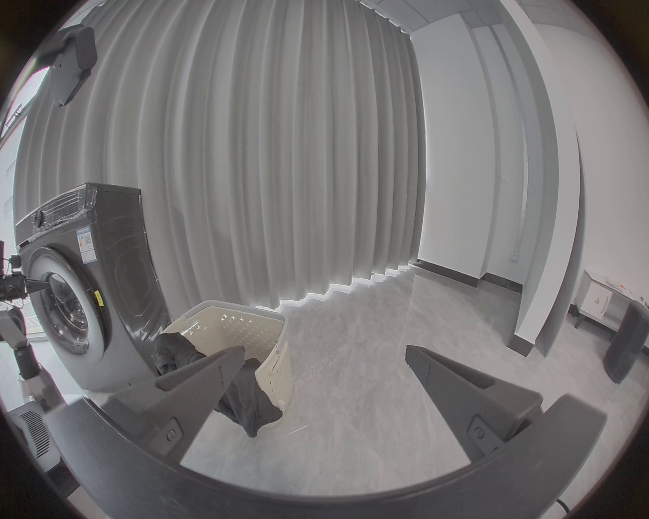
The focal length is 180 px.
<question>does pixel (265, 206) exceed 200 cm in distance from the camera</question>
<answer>nope</answer>
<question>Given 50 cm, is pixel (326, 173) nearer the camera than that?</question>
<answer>nope</answer>
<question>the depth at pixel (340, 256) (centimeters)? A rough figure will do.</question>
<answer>The estimated depth of pixel (340, 256) from the camera is 134 cm.</answer>
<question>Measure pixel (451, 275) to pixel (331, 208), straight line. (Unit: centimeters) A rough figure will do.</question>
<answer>The direct distance between pixel (451, 275) and pixel (331, 208) works out to 140 cm.</answer>
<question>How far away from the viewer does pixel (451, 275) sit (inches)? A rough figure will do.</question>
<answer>From where the picture was taken, pixel (451, 275) is about 61 in away.</answer>
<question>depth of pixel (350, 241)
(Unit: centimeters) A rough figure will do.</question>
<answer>The camera is separated from pixel (350, 241) by 130 cm.</answer>
